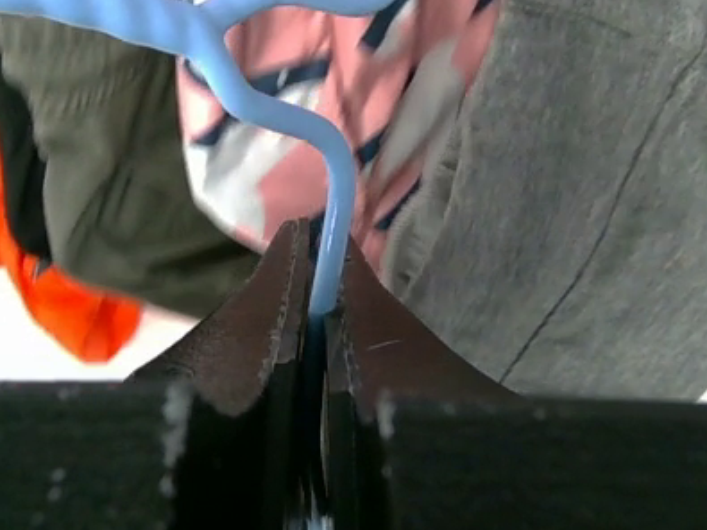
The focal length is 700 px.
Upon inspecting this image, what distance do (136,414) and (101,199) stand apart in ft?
0.969

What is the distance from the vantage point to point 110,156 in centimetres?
30.2

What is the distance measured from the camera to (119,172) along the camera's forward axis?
30.7 cm

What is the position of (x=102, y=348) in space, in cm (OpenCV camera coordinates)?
(-25.6, 8.4, 70.7)

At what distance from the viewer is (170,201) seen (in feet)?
1.027

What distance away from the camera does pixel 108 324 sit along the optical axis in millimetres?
687

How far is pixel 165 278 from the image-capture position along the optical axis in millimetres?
326

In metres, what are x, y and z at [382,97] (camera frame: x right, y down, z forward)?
(0.011, -0.064, 0.263)

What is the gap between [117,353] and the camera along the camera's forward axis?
735 millimetres

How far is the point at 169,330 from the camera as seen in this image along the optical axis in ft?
2.354

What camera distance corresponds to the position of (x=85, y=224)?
1.019ft

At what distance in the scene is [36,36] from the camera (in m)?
0.280

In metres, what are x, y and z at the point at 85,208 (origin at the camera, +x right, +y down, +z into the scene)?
(-0.121, -0.025, 0.307)
